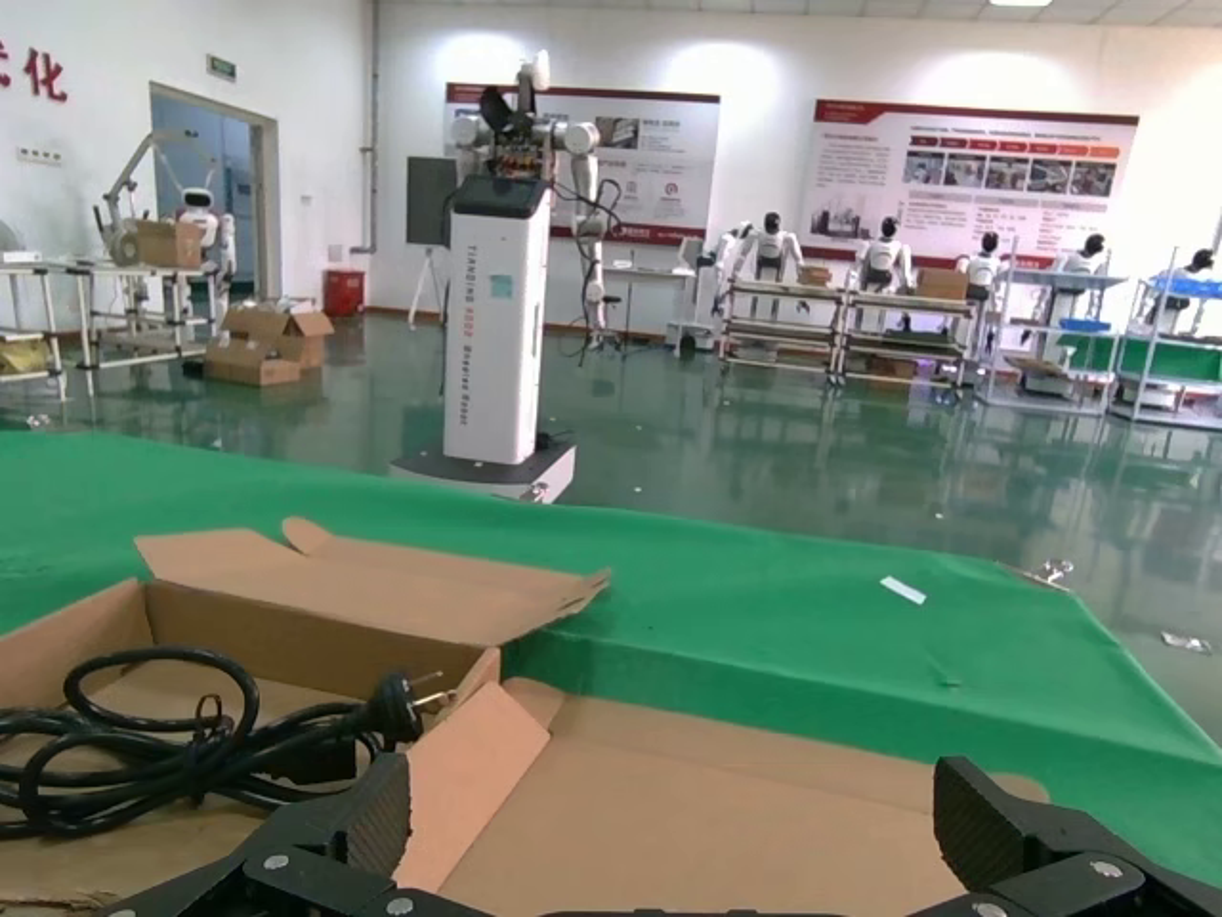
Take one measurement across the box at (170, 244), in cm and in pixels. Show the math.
Real span ≈ 36.9 cm
Endpoints: (137, 242), (201, 246)
Apparent span = √((201 - 137)² + (246 - 242)²) = 64 px
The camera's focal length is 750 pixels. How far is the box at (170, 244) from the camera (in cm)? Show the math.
Distance = focal length · real span / apparent span = 750 · 36.9 / 64 = 432.4 cm
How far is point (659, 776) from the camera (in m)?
0.411
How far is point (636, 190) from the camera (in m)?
6.285
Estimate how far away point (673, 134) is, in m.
6.106
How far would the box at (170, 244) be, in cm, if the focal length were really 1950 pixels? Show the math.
Distance = focal length · real span / apparent span = 1950 · 36.9 / 64 = 1124.3 cm
